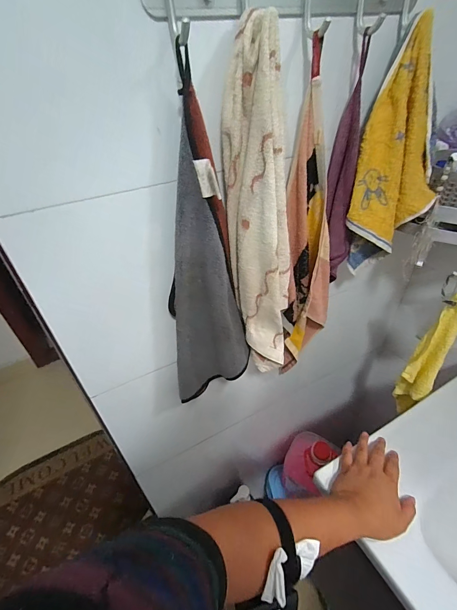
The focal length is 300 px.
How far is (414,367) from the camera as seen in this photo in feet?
2.096

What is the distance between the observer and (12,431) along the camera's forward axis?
1620 millimetres

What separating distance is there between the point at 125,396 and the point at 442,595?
55.1 cm

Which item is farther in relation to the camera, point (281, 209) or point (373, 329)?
point (373, 329)

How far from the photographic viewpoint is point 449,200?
472mm

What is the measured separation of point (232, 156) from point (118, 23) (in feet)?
0.539

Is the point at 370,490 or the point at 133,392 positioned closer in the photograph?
the point at 370,490

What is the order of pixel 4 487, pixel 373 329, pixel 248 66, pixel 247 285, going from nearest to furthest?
1. pixel 248 66
2. pixel 247 285
3. pixel 373 329
4. pixel 4 487

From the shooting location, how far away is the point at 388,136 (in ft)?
1.403

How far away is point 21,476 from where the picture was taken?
129.5 centimetres

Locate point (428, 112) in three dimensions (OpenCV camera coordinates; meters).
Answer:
(0.281, -0.271, 0.422)

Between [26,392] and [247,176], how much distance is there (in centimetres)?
199.4

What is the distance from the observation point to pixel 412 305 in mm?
860

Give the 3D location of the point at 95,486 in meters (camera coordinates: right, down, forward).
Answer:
(-0.561, 0.763, 1.261)

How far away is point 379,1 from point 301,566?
0.685 m

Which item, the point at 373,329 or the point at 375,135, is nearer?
the point at 375,135

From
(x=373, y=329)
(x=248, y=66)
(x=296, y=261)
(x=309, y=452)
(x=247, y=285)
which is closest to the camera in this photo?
(x=248, y=66)

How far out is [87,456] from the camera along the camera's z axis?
135.7 cm

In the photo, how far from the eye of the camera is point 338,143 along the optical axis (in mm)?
449

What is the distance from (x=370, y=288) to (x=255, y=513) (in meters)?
0.583

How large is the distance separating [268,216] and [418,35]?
0.996 ft

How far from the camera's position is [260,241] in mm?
387

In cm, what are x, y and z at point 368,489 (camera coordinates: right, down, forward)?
(20.4, 26.8, 43.6)
